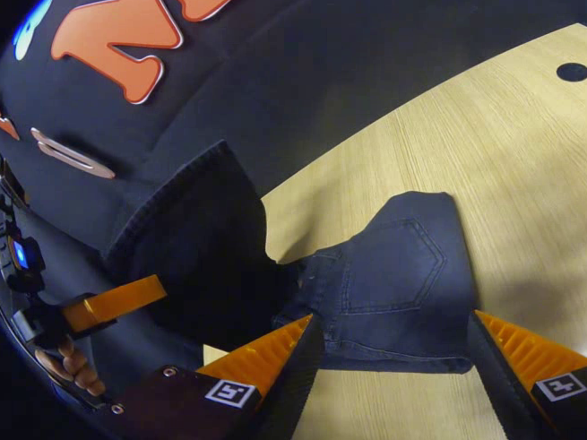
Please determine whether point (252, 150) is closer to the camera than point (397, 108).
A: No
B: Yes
A
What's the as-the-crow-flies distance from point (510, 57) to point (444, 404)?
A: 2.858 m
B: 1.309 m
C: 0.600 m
C
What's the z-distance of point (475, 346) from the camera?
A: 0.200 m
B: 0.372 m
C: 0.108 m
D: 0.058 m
C
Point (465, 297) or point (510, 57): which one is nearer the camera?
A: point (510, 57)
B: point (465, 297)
B
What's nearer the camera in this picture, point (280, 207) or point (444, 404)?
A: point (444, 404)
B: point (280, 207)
A
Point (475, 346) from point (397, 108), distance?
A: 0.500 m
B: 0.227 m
A
